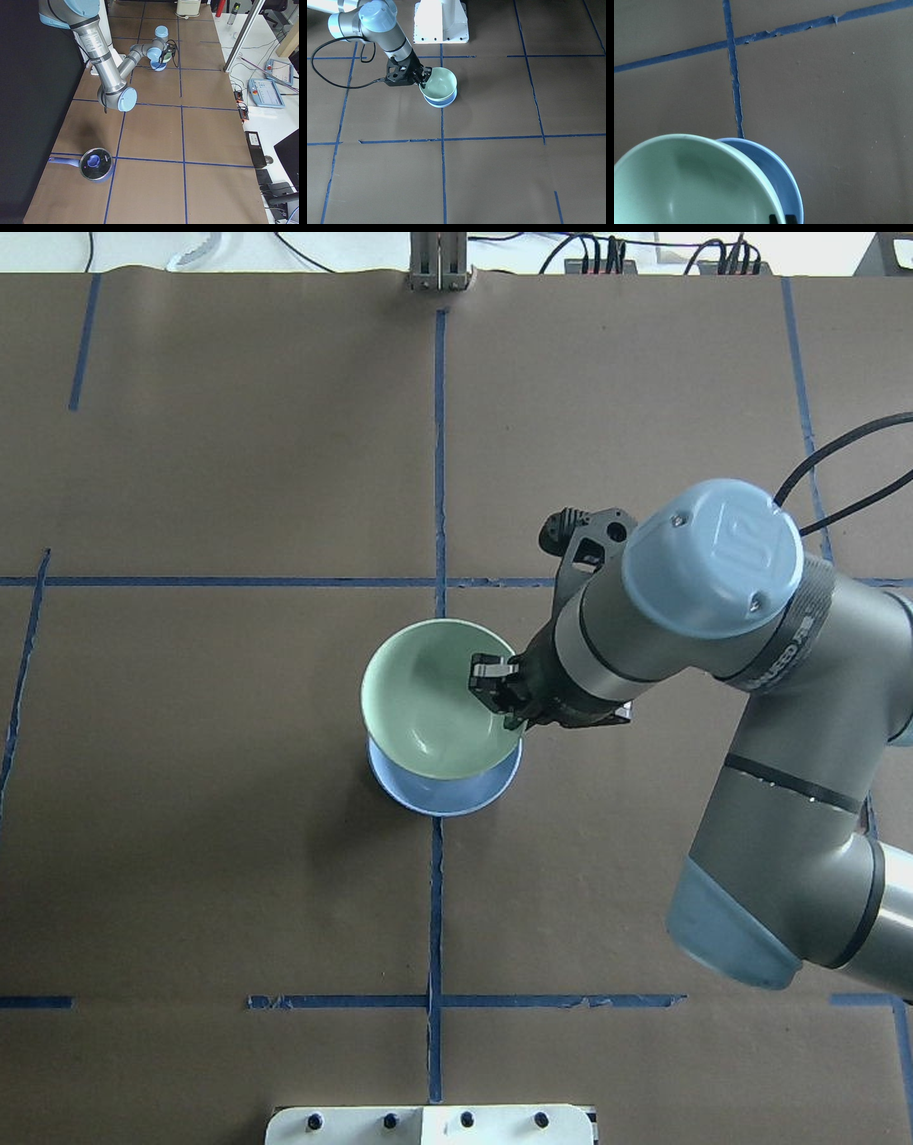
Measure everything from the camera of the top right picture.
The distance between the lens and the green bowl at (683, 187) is 7.6 inches.
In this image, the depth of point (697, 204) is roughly 7.6 inches.
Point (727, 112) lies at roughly 10.9 inches from the camera.
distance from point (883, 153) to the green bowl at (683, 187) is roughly 8.0 inches
